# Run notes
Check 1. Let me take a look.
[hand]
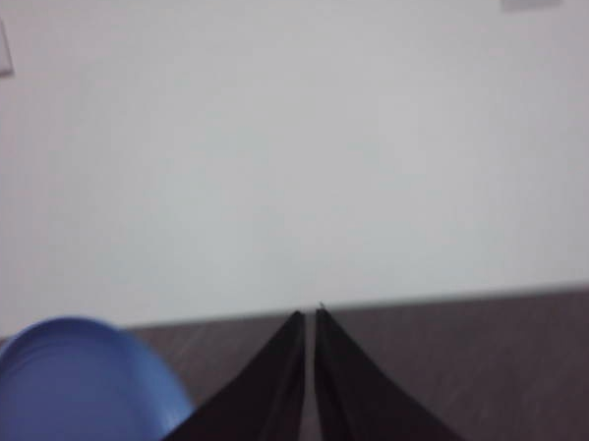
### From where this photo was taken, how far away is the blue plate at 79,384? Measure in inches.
Roughly 14.3 in.

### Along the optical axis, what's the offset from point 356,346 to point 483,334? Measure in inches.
Approximately 20.6 in.

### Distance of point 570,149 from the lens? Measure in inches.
It's about 27.0 in away.

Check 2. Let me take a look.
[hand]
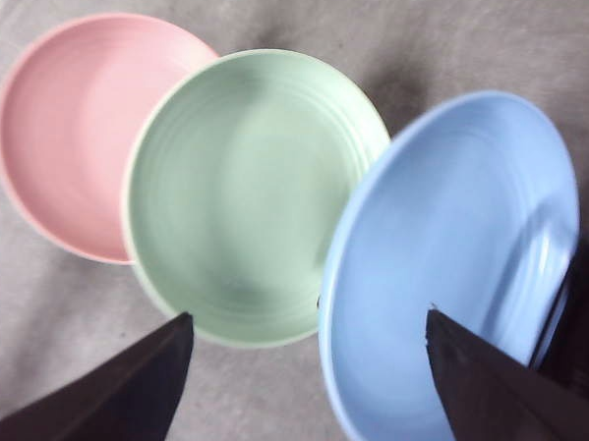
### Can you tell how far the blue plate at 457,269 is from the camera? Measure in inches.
It's 10.3 in away.

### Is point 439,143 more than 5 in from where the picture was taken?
yes

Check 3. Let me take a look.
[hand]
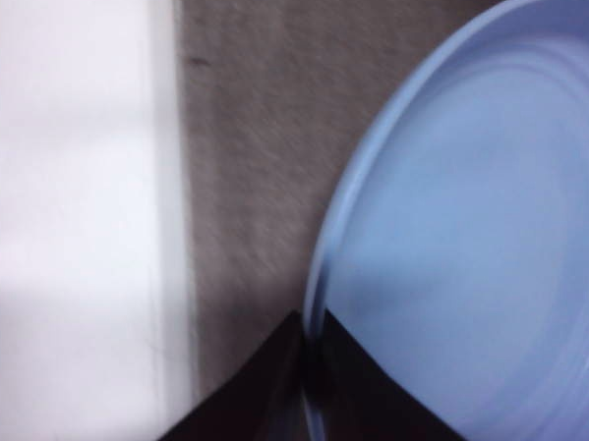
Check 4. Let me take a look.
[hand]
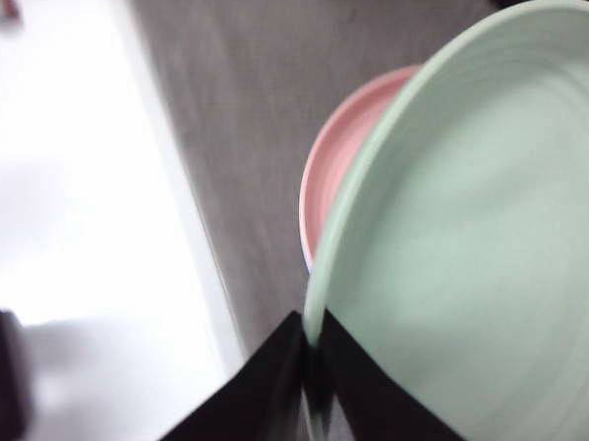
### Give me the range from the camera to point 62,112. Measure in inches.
It's roughly 11.8 in from the lens.

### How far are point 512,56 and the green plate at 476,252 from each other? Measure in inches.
Somewhere around 2.6 in.

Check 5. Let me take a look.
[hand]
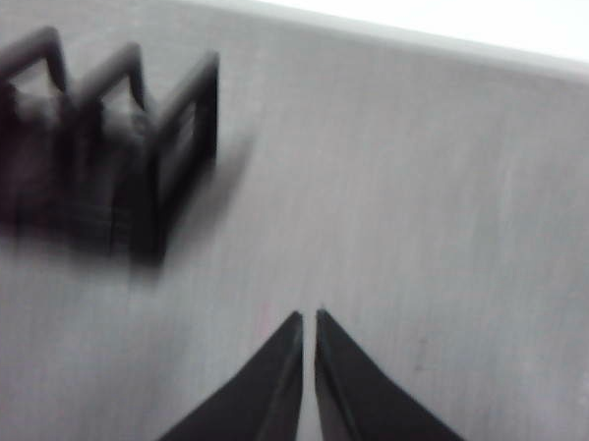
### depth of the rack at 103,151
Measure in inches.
Somewhere near 11.1 in.

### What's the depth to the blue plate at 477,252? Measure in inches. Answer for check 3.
I'd estimate 7.1 in.

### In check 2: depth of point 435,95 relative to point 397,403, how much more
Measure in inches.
My estimate is 5.0 in.

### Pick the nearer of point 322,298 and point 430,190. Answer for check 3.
Point 322,298 is closer to the camera.

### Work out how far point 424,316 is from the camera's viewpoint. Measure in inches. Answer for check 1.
Point 424,316 sits about 27.5 in away.

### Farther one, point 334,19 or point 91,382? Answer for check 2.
It would be point 334,19.

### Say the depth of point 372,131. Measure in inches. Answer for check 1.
Approximately 28.0 in.

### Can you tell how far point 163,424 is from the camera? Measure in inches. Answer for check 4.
Estimated at 10.4 in.

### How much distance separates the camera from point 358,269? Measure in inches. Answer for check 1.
Somewhere near 30.1 in.

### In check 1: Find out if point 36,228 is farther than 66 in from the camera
no

